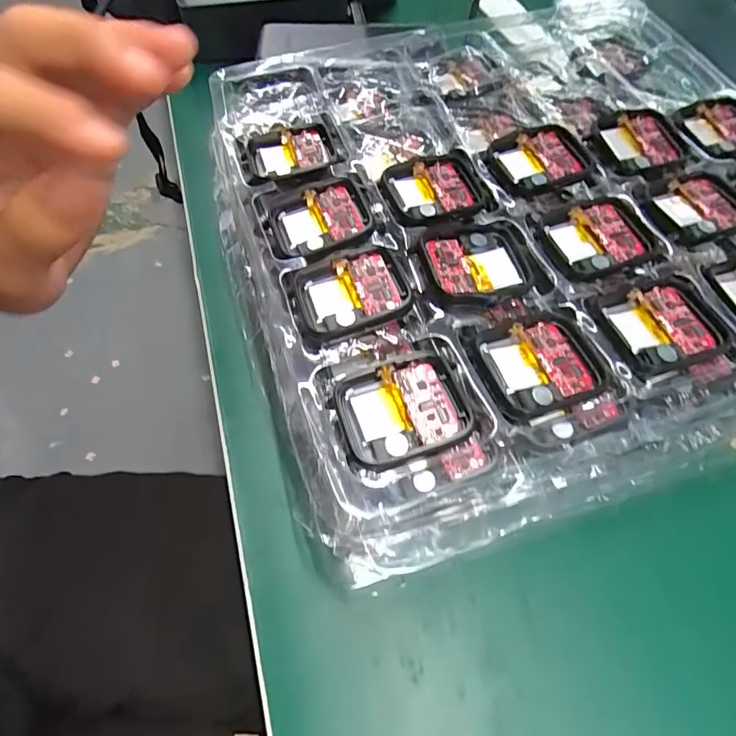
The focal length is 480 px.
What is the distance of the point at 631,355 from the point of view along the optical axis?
18.6 centimetres

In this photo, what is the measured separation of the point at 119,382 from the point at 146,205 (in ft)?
1.60

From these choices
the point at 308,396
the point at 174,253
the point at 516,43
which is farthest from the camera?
the point at 174,253

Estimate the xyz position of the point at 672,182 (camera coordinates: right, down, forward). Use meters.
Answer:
(0.146, -0.090, 0.233)

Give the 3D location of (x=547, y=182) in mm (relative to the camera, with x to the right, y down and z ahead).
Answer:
(85, -88, 229)

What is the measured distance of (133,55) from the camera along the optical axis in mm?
146

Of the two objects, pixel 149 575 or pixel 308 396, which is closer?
pixel 308 396

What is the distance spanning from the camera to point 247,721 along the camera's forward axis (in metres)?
0.31

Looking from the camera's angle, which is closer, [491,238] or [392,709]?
[392,709]

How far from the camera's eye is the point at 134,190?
128.6 centimetres

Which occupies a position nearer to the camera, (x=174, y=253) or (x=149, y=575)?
(x=149, y=575)

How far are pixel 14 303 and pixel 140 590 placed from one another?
20.0cm

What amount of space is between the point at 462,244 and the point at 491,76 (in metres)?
0.14

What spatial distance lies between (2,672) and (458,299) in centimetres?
34.2

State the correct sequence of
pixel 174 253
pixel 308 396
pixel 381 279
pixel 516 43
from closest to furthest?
pixel 308 396
pixel 381 279
pixel 516 43
pixel 174 253

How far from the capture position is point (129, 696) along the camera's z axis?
0.29 meters

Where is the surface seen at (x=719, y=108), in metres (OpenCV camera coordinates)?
(0.194, -0.143, 0.266)

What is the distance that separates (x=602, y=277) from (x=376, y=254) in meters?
0.10

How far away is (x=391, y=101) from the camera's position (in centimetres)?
26.9

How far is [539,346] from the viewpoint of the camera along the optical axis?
18.8 centimetres

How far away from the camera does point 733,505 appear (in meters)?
0.22

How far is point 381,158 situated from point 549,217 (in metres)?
0.09

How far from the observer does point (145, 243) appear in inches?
46.00
